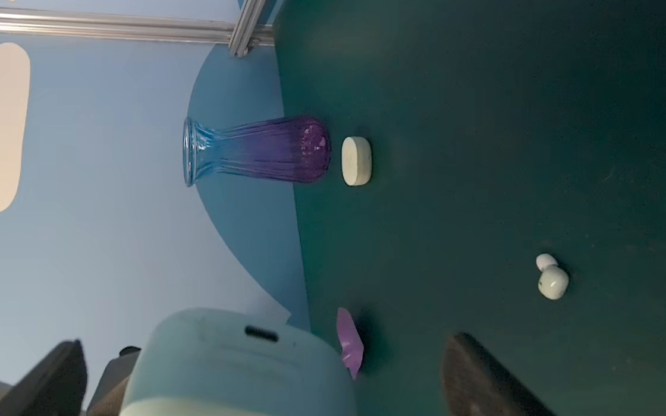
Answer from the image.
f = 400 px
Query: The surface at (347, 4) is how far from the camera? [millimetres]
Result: 551 millimetres
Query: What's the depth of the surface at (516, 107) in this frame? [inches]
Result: 13.6 inches
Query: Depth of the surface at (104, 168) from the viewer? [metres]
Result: 0.688 metres
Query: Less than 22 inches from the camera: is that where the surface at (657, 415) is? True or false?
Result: true
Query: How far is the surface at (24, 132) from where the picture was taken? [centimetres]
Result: 63.3 centimetres
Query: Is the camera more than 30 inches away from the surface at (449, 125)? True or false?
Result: false
